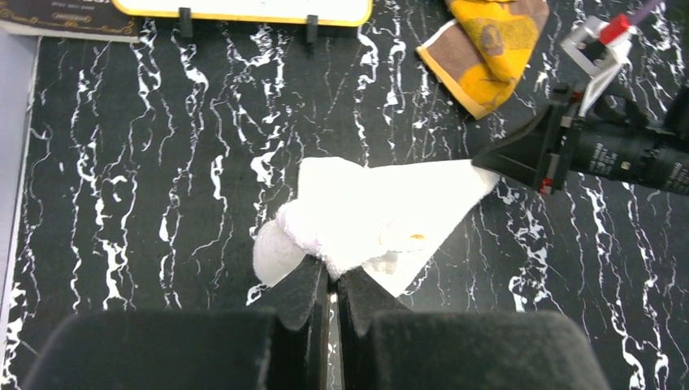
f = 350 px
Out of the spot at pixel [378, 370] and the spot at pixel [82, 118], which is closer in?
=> The spot at pixel [378, 370]
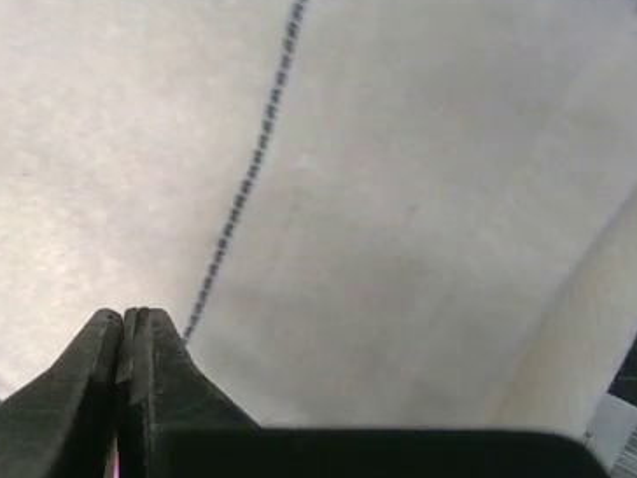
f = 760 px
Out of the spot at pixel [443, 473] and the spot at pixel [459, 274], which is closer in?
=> The spot at pixel [443, 473]
